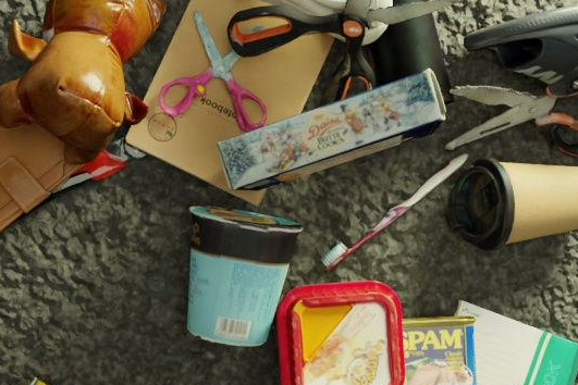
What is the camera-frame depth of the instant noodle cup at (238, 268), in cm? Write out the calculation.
Opposite edges: (244, 210), (244, 346)
Real span across the line of sight ≈ 13.0 cm
Apparent span = 346 - 210 = 136 px
Focal length ≈ 1000 px
Distance from the camera = focal length · real span / apparent span = 1000 · 13.0 / 136 = 95.6 cm
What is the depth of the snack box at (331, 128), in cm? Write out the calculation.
Opposite edges: (224, 171), (443, 97)
Real span across the line of sight ≈ 20.3 cm
Apparent span = √((443 - 224)² + (171 - 97)²) = 231 px
Distance from the camera = focal length · real span / apparent span = 1000 · 20.3 / 231 = 87.9 cm
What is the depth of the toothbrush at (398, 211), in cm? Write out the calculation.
Opposite edges: (323, 264), (466, 154)
Real span across the line of sight ≈ 18.4 cm
Apparent span = √((466 - 323)² + (264 - 154)²) = 180 px
Distance from the camera = focal length · real span / apparent span = 1000 · 18.4 / 180 = 102.2 cm
